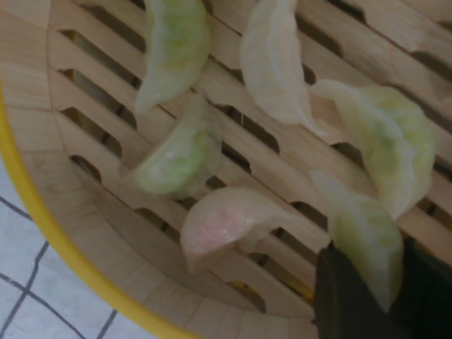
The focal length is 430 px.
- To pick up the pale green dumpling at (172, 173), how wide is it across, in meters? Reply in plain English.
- Edge to edge, the pale green dumpling at (172, 173) spans 0.025 meters.
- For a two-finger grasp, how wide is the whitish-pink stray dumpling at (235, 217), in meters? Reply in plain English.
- The real width of the whitish-pink stray dumpling at (235, 217) is roughly 0.029 meters.
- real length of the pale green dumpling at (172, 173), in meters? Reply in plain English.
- Taking its longest dimension, the pale green dumpling at (172, 173) measures about 0.040 meters.
